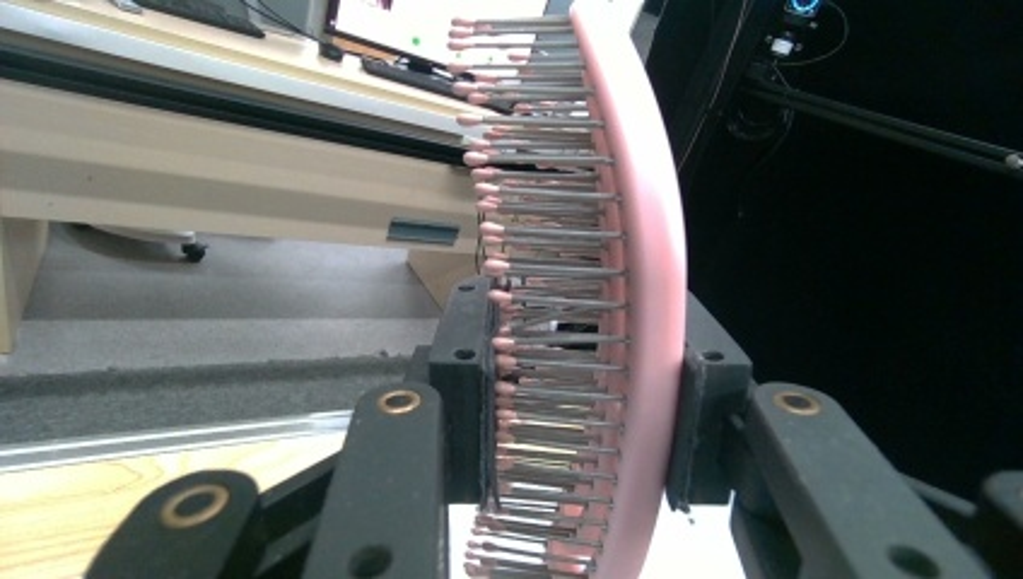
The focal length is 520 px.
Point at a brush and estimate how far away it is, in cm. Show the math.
Position in the image: (570, 162)
Opposite edges: (491, 293), (684, 286)
Apparent size = sqrt((684 - 491)^2 + (293 - 286)^2) = 193 px
Physical size ≈ 3.5 cm
Depth = focal length * physical size / apparent size = 520 * 3.5 / 193 = 9.4 cm
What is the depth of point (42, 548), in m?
0.28
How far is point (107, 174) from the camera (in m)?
1.06
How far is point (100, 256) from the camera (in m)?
1.52
